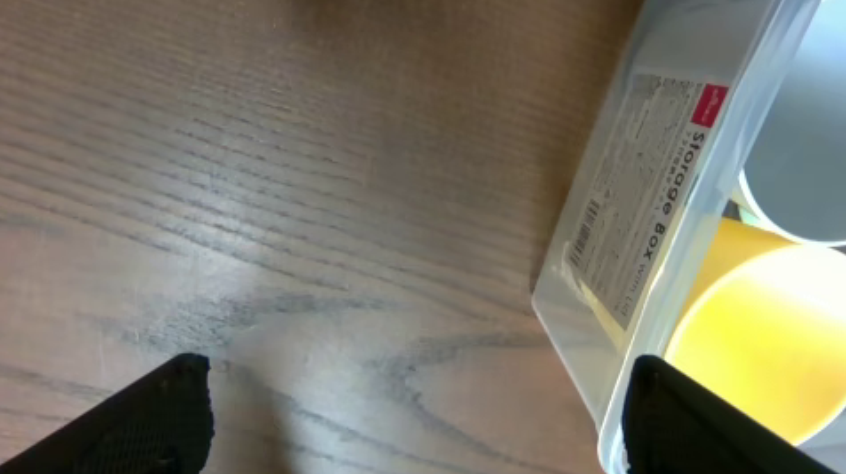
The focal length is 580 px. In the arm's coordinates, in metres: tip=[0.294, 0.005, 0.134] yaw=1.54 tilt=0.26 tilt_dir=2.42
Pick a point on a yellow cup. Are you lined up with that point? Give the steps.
Yellow cup: pixel (774, 341)
Spot straight below the gripper: (347, 174)
Offset right in the picture ≈ 0.146 m
Offset up in the picture ≈ -0.049 m
Picture right, in the arm's axes = (cos(yaw), sin(yaw)) = (cos(1.54), sin(1.54)) = (0.031, 1.000)
Picture up, in the arm's axes = (-sin(yaw), cos(yaw)) = (-1.000, 0.031)
Move = offset right × picture right + offset up × picture up = 0.146 × (0.031, 1.000) + (-0.049) × (-1.000, 0.031) = (0.054, 0.144) m
New position = tip + move = (0.294, 0.005) + (0.054, 0.144) = (0.348, 0.149) m
Distance to move = √(0.054² + 0.144²) = 0.154 m
Lined up (within 0.02 m)? 0.154 ≥ 0.02, so no
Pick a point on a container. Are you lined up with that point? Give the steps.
Container: pixel (699, 75)
Spot straight below the gripper: (347, 174)
Offset right in the picture ≈ 0.104 m
Offset up in the picture ≈ 0.044 m
Picture right, in the arm's axes = (cos(yaw), sin(yaw)) = (cos(1.54), sin(1.54)) = (0.031, 1.000)
Picture up, in the arm's axes = (-sin(yaw), cos(yaw)) = (-1.000, 0.031)
Move = offset right × picture right + offset up × picture up = 0.104 × (0.031, 1.000) + 0.044 × (-1.000, 0.031) = (-0.041, 0.105) m
New position = tip + move = (0.294, 0.005) + (-0.041, 0.105) = (0.253, 0.110) m
Distance to move = √((-0.041)² + 0.105²) = 0.113 m
Lined up (within 0.02 m)? 0.113 ≥ 0.02, so no
